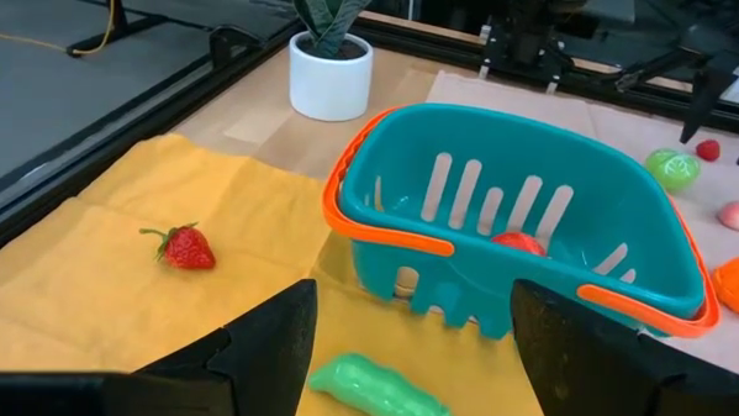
the green pea pod position wrt fingertips: left 15 millimetres, down 103 millimetres, forward 82 millimetres
the teal basket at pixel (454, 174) lateral side vs the fingertips: right
fingertip-to-small strawberry at pixel (185, 251) distance: 221 millimetres
